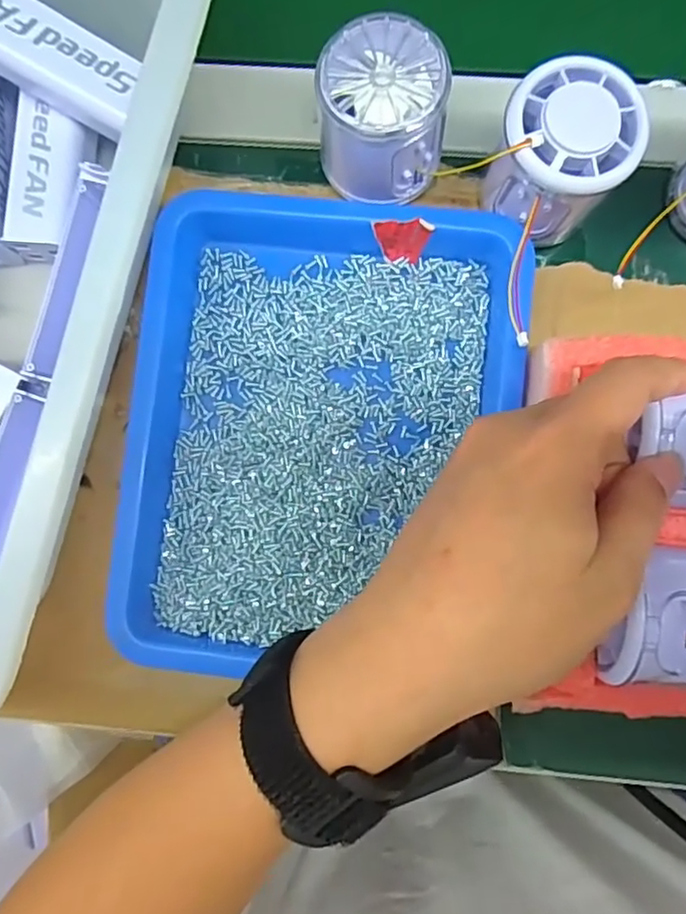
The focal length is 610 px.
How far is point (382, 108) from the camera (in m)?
0.246
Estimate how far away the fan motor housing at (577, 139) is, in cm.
26.7
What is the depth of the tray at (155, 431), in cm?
27.9
